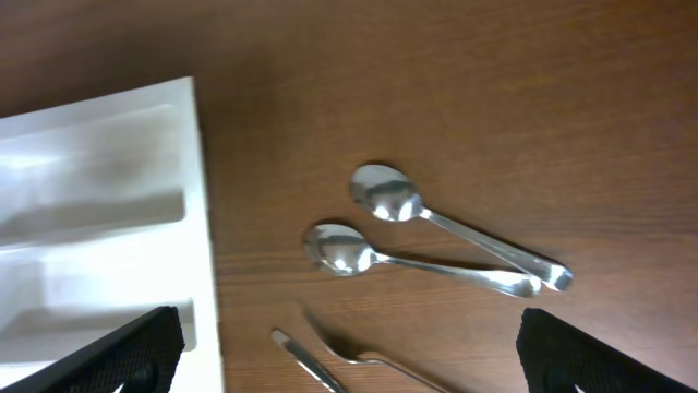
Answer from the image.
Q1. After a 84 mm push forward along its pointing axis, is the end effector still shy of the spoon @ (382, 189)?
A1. Yes.

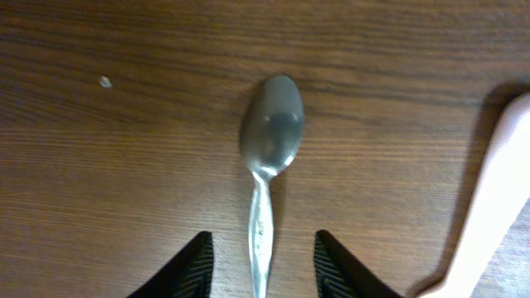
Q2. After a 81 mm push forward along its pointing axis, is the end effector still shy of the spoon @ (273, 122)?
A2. No.

